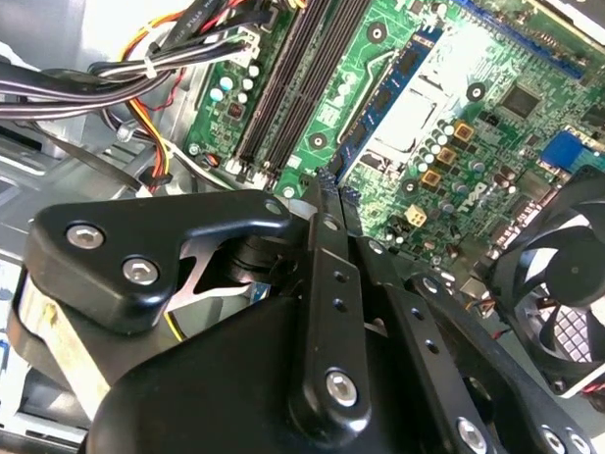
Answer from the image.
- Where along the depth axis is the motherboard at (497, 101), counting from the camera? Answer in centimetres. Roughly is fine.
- 25 cm
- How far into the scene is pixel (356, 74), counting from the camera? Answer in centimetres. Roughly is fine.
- 24 cm
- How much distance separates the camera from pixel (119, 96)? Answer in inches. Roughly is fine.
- 7 in
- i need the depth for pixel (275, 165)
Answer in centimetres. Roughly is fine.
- 27 cm
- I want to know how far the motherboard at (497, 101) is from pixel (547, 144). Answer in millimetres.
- 50 mm
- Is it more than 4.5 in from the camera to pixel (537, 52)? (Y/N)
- Y
